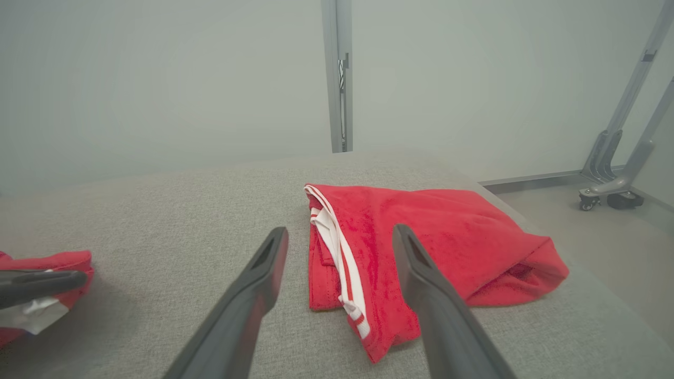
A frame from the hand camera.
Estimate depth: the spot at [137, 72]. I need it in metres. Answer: 0.584 metres
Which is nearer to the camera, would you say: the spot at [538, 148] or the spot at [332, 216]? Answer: The spot at [332, 216]
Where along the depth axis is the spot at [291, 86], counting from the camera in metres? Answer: 0.665 metres
